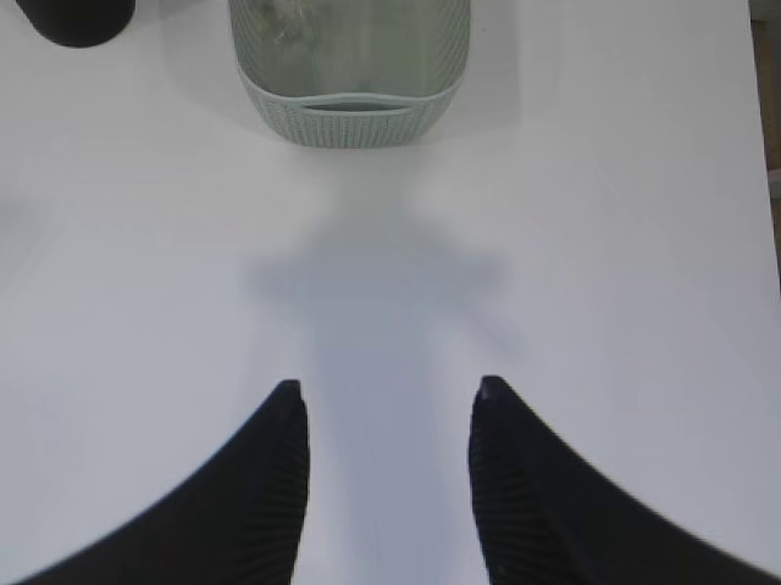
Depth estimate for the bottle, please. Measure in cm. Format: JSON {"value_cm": 42.8}
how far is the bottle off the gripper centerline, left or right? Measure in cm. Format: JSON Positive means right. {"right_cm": -21.7}
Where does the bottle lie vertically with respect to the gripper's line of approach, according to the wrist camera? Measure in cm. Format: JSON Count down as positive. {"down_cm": -5.5}
